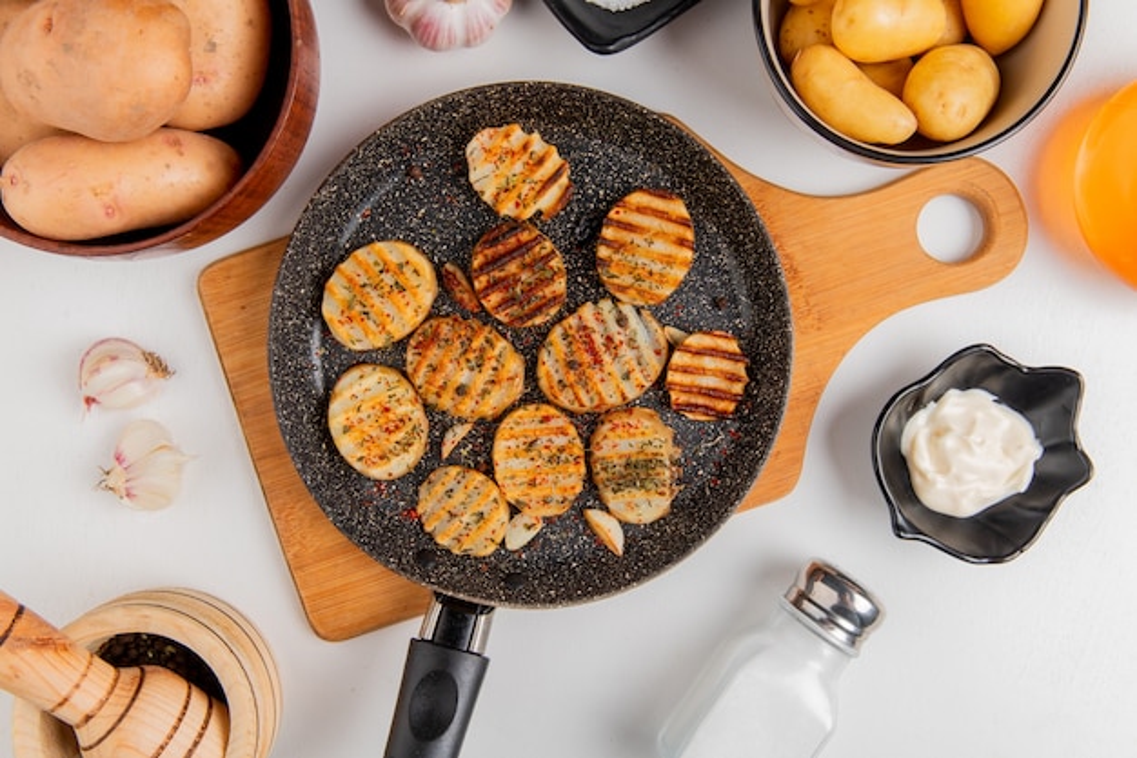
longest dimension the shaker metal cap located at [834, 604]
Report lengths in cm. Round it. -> 4 centimetres
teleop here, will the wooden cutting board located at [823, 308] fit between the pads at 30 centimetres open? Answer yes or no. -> yes
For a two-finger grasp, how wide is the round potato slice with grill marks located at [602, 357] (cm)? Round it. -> 5 centimetres
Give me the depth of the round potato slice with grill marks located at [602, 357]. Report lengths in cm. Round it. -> 72 centimetres
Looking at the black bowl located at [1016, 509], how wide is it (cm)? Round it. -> 11 centimetres
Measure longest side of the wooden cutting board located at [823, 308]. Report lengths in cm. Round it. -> 39 centimetres
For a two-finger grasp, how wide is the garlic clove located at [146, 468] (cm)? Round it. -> 3 centimetres
